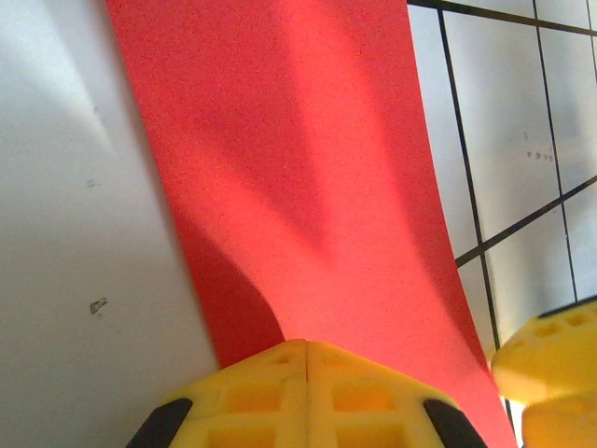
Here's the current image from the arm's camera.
Based on this photo, what's the distance between the point at (297, 105) and the point at (344, 156) in mm? No need to be exact. 21 millimetres
Tell me the distance from the viewpoint to the point at (297, 105). [mm] No need to be exact. 99 millimetres
Camera-to-point at (424, 52) range in mm? No need to be exact. 137 millimetres
depth from camera for the point at (591, 303)
[mm] No need to be exact. 153 millimetres
